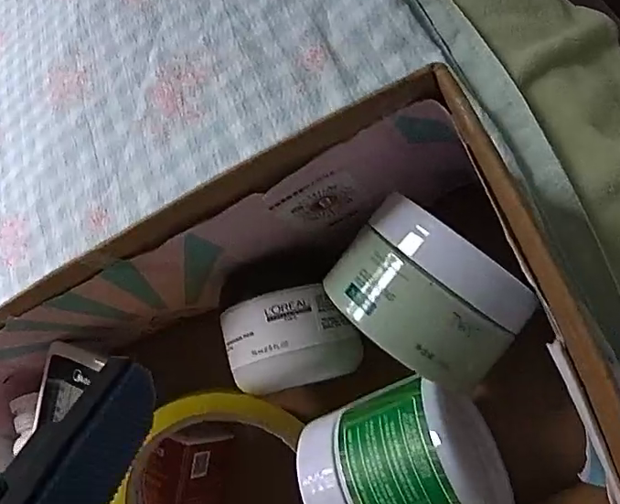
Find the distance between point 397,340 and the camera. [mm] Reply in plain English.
Estimated at 175 millimetres.

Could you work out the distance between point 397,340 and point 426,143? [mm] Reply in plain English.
I'd say 67 millimetres.

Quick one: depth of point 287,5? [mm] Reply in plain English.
I'd estimate 306 millimetres.

